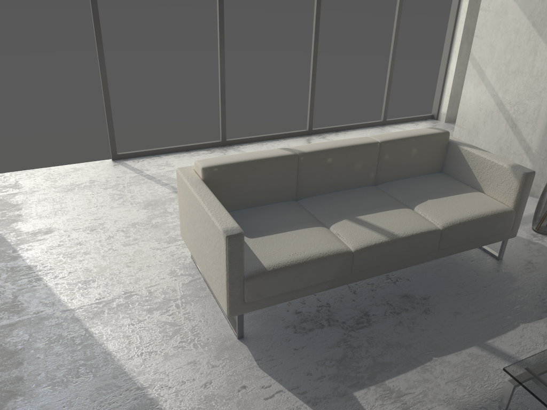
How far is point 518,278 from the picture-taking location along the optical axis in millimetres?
2775

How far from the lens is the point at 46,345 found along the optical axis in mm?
2197

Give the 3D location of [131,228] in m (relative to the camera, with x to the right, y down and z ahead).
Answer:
(-0.95, 0.16, 3.17)

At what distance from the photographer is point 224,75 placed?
170 inches

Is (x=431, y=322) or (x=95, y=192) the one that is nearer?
(x=431, y=322)

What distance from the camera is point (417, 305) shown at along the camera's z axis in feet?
8.32

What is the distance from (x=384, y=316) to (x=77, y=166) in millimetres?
2919

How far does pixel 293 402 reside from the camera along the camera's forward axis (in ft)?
6.40

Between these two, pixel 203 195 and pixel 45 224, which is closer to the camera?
pixel 203 195

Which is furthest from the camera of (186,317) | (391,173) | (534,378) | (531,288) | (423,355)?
(391,173)

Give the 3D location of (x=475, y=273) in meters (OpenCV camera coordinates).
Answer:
(1.20, 0.40, 2.82)

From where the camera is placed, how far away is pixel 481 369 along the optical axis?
214 cm

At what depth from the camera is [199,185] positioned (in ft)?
7.88

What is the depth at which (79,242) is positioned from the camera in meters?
2.99

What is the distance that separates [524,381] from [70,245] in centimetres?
254

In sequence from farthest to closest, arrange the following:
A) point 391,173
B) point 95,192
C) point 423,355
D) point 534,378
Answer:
point 95,192
point 391,173
point 423,355
point 534,378

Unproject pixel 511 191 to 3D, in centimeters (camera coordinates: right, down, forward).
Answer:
(139, -8, 277)

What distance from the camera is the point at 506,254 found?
301cm

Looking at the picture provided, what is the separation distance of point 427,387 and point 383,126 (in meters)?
3.75

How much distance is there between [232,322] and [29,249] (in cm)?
144

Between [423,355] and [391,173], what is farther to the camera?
[391,173]

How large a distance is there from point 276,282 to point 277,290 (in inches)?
1.8

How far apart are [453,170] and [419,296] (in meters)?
1.00
